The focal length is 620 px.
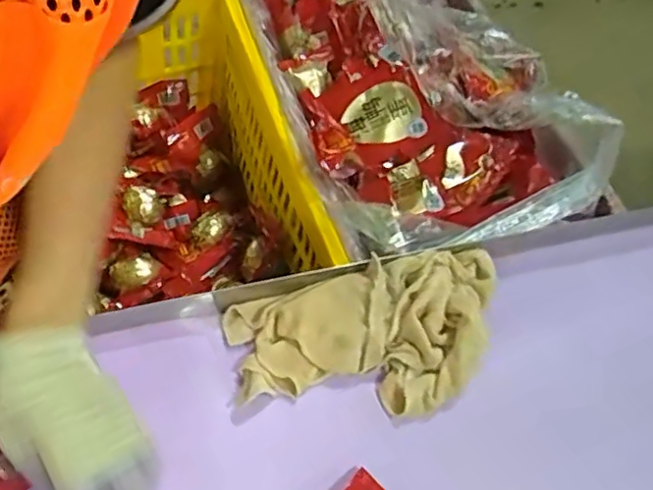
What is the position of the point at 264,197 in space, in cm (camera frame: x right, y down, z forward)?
(-8.0, -5.8, 76.9)

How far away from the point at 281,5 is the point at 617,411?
710 millimetres

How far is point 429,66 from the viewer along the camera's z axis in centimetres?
70.8

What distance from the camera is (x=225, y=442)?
1.569ft

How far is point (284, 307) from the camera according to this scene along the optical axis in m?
0.512

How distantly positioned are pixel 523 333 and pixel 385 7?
55.4cm

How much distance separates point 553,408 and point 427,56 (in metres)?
0.579

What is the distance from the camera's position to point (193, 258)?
28.85 inches

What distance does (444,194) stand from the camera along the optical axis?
0.689 meters

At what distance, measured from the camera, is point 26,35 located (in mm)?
213

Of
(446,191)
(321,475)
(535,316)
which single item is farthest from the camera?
(535,316)

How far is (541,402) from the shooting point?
3.310 ft

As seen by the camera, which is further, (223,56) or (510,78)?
(223,56)

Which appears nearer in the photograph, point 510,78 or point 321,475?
point 321,475

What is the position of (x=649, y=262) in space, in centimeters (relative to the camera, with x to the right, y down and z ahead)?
(39.5, 2.2, 86.7)

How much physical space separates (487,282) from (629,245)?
37.5 cm

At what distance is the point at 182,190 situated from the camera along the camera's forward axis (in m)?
0.822

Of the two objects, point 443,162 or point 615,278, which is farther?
point 615,278

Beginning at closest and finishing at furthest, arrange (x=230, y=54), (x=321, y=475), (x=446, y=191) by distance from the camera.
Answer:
(x=321, y=475), (x=446, y=191), (x=230, y=54)

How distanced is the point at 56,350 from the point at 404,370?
0.280 m

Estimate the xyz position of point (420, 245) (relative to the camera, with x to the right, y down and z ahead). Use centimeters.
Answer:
(8.2, 0.0, 60.0)

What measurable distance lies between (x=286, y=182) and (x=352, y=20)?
0.252 metres

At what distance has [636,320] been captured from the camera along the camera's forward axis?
901 mm
